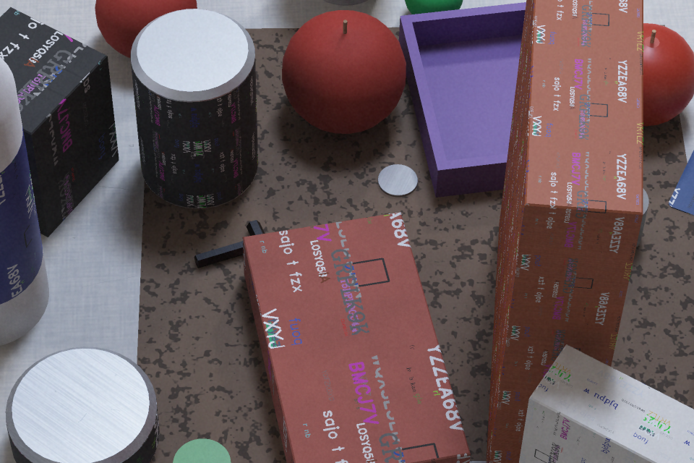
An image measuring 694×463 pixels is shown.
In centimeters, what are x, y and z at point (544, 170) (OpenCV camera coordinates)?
(9.2, -2.8, 97.0)

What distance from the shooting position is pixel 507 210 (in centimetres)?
116.6

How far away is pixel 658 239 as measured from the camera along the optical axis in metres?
1.292

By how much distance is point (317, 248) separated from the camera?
123.5 centimetres

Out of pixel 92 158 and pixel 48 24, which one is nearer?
pixel 92 158

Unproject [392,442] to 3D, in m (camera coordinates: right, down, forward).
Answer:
(0.025, 0.117, 1.155)

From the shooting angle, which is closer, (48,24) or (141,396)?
(141,396)

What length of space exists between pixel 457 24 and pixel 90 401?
37.6 centimetres

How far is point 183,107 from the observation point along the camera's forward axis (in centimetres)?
121.9

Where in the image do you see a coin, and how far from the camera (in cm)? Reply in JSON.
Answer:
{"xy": [397, 180], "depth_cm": 131.5}

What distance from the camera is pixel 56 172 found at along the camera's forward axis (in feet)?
4.118

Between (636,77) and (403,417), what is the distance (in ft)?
0.860

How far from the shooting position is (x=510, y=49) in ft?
4.537

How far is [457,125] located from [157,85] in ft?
0.726

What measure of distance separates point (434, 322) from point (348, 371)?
0.090 m

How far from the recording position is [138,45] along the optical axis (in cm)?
123.5

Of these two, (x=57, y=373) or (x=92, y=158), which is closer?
(x=57, y=373)

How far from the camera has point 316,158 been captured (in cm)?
132.7

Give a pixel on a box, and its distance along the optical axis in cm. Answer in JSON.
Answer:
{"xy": [60, 113], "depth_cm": 122.6}
